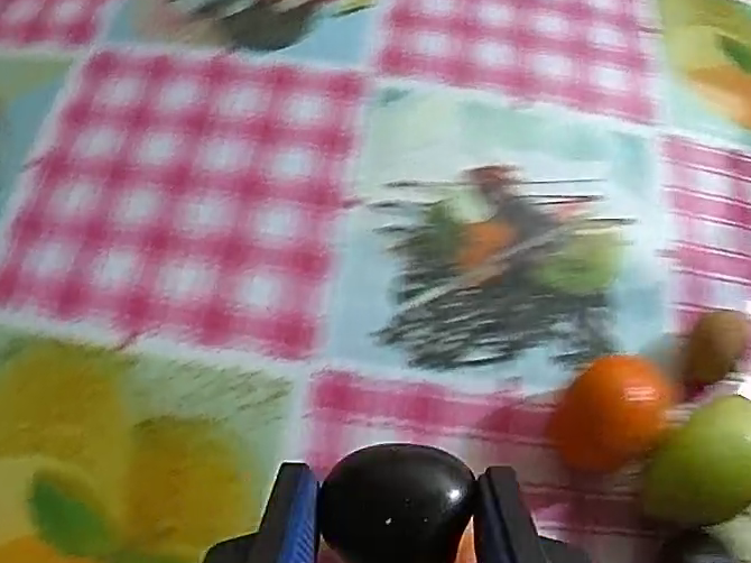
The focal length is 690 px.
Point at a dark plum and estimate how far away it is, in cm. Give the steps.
Pixel: (397, 534)
Endpoints: (320, 486), (460, 539)
Apparent size = sqrt((460 - 320)**2 + (539 - 486)**2) = 150 px
True size ~ 2.7 cm
Depth = focal length * true size / apparent size = 690 * 2.7 / 150 = 12.4 cm
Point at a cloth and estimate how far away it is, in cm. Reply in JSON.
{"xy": [198, 164], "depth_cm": 24.6}
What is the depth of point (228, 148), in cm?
25.0
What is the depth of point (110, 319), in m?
0.217
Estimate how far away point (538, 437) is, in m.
0.212
